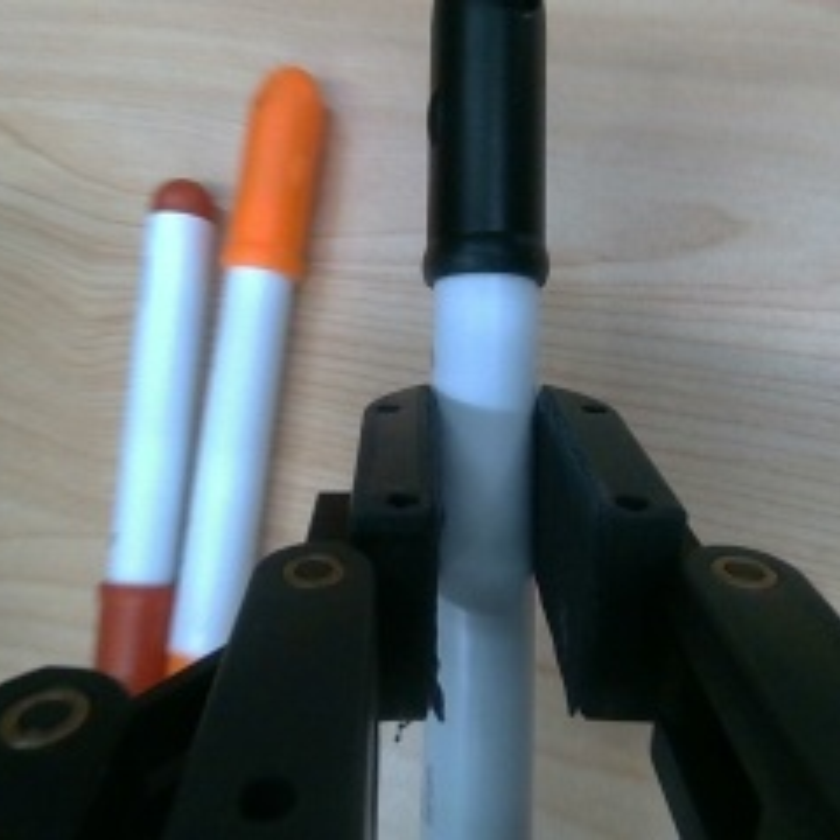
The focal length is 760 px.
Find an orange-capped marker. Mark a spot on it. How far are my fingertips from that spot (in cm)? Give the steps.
Where the fingertips would meet: pixel (468, 463), depth ≈ 11.2 cm
Orange-capped marker: pixel (288, 117), depth ≈ 16.3 cm
Ahead = object depth − fingertip depth = 16.3 − 11.2 = 5.1 cm
Right of the fingertips ≈ -3.4 cm
Down from the fingertips ≈ -7.1 cm
Distance = √(ahead² + right² + down²) = √(5.1² + (-3.4)² + (-7.1)²) = 9.4 cm
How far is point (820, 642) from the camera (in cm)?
6.1
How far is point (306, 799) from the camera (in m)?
0.048
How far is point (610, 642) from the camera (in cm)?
7.6
